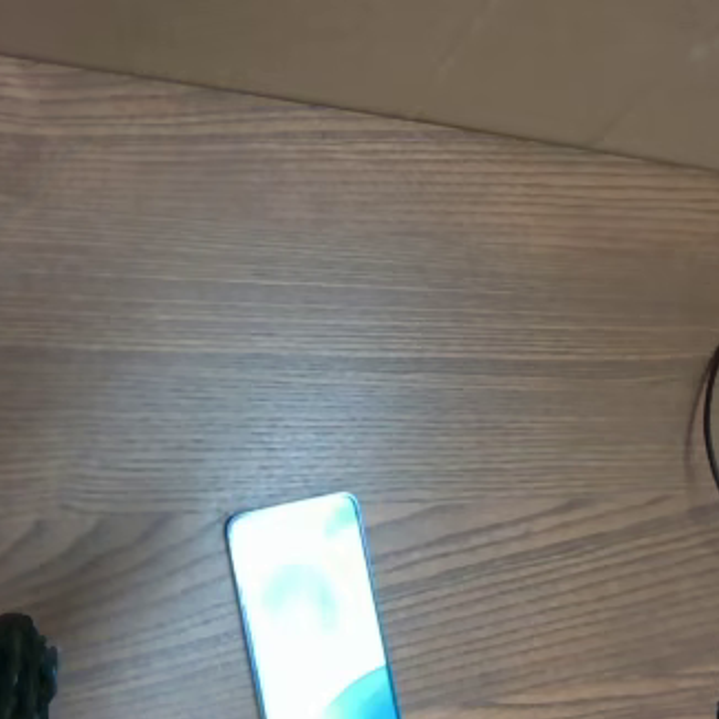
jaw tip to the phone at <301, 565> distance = 32 centimetres
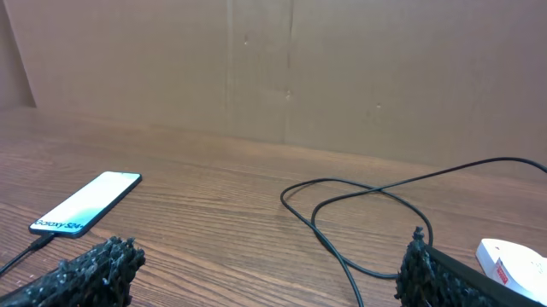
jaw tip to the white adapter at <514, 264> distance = 33 centimetres
